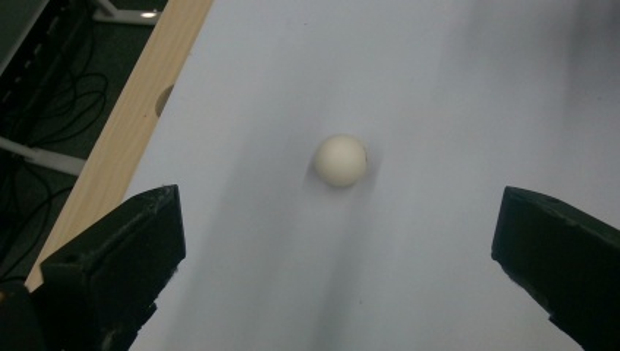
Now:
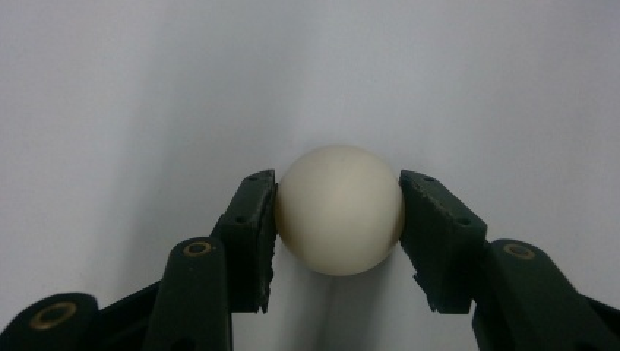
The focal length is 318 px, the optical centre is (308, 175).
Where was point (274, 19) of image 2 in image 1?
[318, 88]
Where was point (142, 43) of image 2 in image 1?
[258, 98]
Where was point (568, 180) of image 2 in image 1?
[449, 155]
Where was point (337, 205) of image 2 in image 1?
[334, 148]
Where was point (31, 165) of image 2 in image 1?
[203, 151]
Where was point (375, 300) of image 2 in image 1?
[356, 208]
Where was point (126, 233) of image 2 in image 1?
[243, 179]
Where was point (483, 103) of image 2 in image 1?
[411, 122]
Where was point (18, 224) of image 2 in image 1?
[194, 176]
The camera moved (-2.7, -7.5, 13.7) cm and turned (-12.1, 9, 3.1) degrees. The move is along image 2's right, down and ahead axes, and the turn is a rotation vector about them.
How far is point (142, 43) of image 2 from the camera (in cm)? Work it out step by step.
Same point in image 1: (258, 98)
Lens distortion: small
Without the rotation = (258, 98) rotated by (12.1, -9, -3.1) degrees = (192, 22)
Parallax in x = 192 - 142 = 50 px
Pixels from centre = 192 - 308 = -116 px
Depth = (focal length · move right - pixels from centre · move ahead) / parallax = (318 · (-2.7) - (-116) · 13.7) / 50 = (-858.6 - (-1589.2)) / 50 = 730.6 / 50 = 14.6 cm
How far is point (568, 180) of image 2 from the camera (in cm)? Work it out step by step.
Same point in image 1: (449, 155)
Lens distortion: small
Without the rotation = (449, 155) rotated by (12.1, -9, -3.1) degrees = (394, 82)
Parallax in x = 394 - 568 = -174 px
Pixels from centre = 394 - 308 = 86 px
Depth = (focal length · move right - pixels from centre · move ahead) / parallax = (318 · (-2.7) - 86 · 13.7) / (-174) = (-858.6 - 1178.2) / (-174) = -2036.8 / (-174) = 11.7 cm
